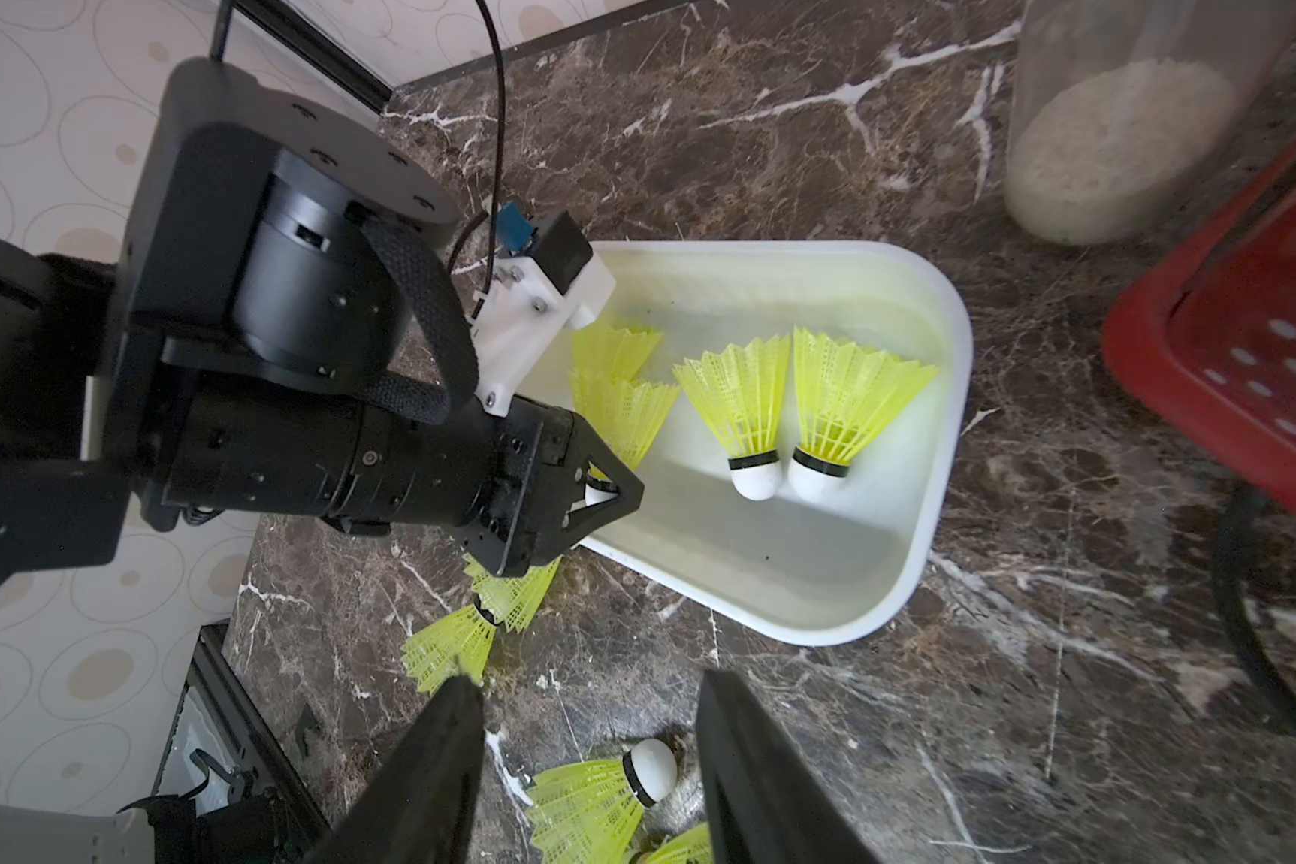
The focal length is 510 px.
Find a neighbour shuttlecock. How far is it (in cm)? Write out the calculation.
Location: (856, 383)
Endpoints: (824, 500), (866, 347)
Size in pixels = sqrt((866 - 824)^2 + (500 - 347)^2) = 159 px
Physical size ≈ 7.4 cm
Distance from the camera = focal length * physical size / size in pixels = 510 * 7.4 / 159 = 23.7 cm
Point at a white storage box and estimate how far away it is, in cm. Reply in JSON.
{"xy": [805, 571], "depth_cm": 26.4}
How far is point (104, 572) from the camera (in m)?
0.599
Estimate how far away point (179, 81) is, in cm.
12.2
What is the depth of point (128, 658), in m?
0.632
